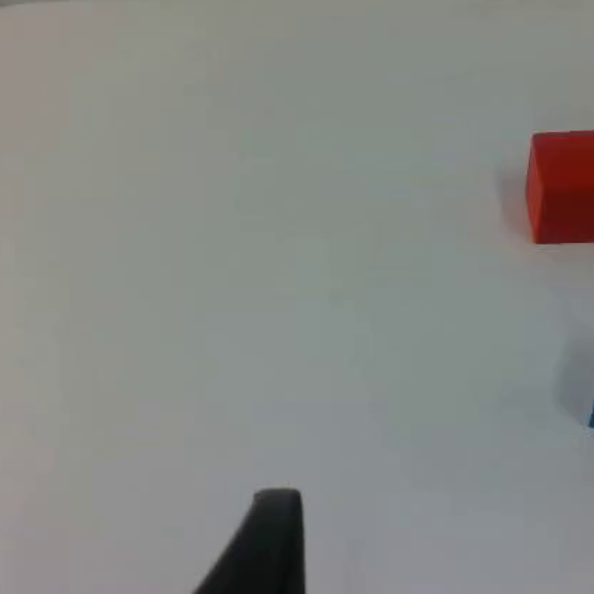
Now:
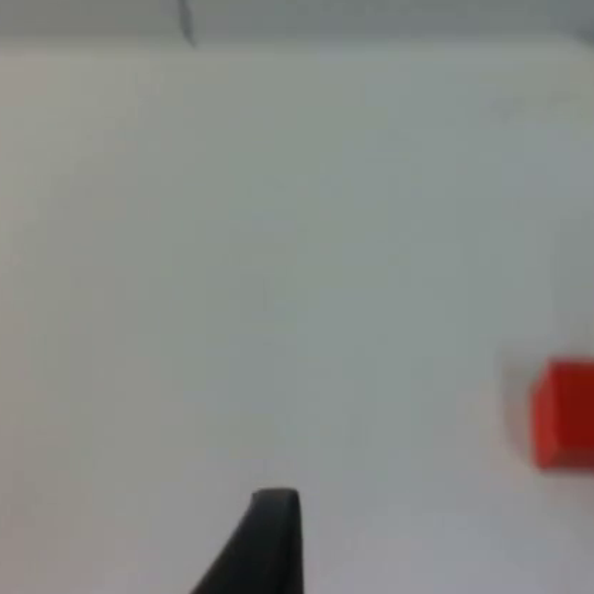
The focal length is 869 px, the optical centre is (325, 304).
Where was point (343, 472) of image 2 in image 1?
[365, 257]
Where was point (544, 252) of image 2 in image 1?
[530, 108]
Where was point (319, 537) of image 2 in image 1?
[346, 298]
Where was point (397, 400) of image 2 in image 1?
[409, 208]
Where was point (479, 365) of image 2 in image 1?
[479, 182]
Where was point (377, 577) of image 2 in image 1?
[398, 320]
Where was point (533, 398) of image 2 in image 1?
[526, 195]
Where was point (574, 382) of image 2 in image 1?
[554, 150]
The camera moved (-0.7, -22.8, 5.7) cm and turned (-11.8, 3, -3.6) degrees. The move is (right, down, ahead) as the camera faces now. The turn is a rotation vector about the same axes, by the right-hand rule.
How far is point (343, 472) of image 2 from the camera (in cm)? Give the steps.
In image 1: (365, 257)
Lens distortion: small
With the camera's turn undone = (365, 257) rotated by (11.8, -3, 3.6) degrees = (329, 74)
Parallax in y = 74 - 472 = -398 px
Pixels from centre = 74 - 304 = -230 px
Depth = (focal length · move down - pixels from centre · move ahead) / parallax = (869 · (-22.8) - (-230) · 5.7) / (-398) = (-19813.2 - (-1311)) / (-398) = -18502.2 / (-398) = 46.5 cm
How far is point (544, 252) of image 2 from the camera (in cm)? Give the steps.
In image 1: (530, 108)
Lens distortion: small
With the camera's turn undone = (530, 108) rotated by (11.8, -3, 3.6) degrees = (513, -75)
Parallax in y = -75 - 252 = -327 px
Pixels from centre = -75 - 304 = -379 px
Depth = (focal length · move down - pixels from centre · move ahead) / parallax = (869 · (-22.8) - (-379) · 5.7) / (-327) = (-19813.2 - (-2160.3)) / (-327) = -17652.9 / (-327) = 54.0 cm
